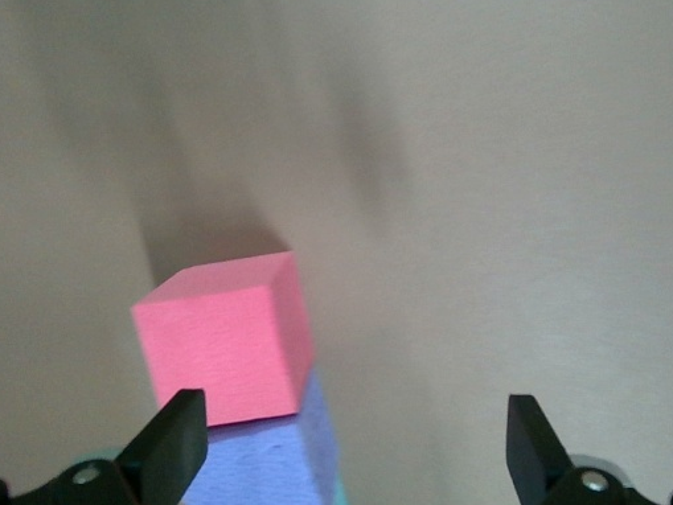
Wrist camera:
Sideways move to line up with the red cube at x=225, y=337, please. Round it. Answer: 6 centimetres to the left
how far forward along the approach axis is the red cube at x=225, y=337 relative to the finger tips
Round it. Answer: 6 centimetres
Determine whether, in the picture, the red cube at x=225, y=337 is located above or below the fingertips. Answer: above
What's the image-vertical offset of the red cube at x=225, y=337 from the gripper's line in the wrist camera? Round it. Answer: 1 centimetre up
